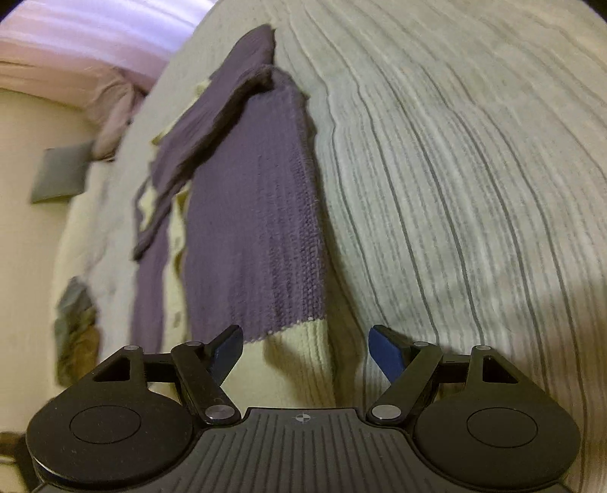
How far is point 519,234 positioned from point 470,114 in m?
0.070

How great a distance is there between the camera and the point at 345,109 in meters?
0.178

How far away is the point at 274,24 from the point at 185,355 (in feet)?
1.402

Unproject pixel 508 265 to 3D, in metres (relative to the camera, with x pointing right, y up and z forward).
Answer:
(0.085, -0.001, 0.097)

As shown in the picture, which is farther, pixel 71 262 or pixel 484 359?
pixel 71 262

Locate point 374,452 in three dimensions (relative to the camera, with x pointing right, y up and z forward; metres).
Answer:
(0.013, -0.037, 0.045)

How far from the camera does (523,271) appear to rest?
0.301 feet

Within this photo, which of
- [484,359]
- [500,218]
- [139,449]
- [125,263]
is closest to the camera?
[139,449]

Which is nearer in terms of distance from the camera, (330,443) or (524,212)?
(330,443)

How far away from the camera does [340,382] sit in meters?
0.147

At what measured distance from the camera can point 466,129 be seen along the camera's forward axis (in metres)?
0.117

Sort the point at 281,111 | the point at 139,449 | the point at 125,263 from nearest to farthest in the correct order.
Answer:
1. the point at 139,449
2. the point at 281,111
3. the point at 125,263

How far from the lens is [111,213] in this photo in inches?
33.44

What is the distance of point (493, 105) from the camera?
0.108 meters

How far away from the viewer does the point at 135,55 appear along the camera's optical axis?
1.067 m

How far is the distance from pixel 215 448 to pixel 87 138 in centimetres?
198.6

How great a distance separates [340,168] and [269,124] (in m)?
0.106

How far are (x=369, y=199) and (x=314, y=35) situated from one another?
0.728 ft

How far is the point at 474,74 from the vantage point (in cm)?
11.6

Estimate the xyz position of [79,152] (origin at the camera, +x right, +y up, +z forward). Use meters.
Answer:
(-1.387, 0.678, 1.218)

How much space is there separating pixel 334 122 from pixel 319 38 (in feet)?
0.450

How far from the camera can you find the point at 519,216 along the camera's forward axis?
0.313ft

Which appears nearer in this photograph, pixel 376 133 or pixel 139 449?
pixel 139 449
